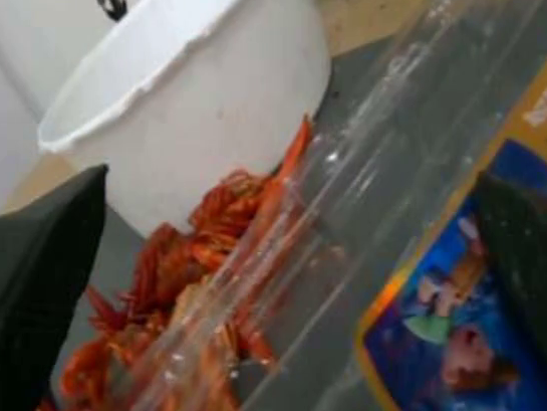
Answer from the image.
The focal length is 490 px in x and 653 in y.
<question>Need the closer of the spot at pixel (x=307, y=303) and the spot at pixel (x=302, y=141) to the camera.</question>
<answer>the spot at pixel (x=307, y=303)</answer>
<question>Estimate the distance from the camera to the spot at pixel (x=114, y=256).</question>
<answer>38.8 centimetres</answer>
<question>Give the depth of the spot at pixel (x=23, y=277) relative to the camera.</question>
<answer>8.5 centimetres</answer>
<question>Work out how far the spot at pixel (x=301, y=281) is from the camera's viewpoint.</question>
<answer>24.9 centimetres</answer>
<question>How far away from the viewer does the spot at pixel (x=110, y=399) sit?</question>
<answer>25.0 centimetres</answer>
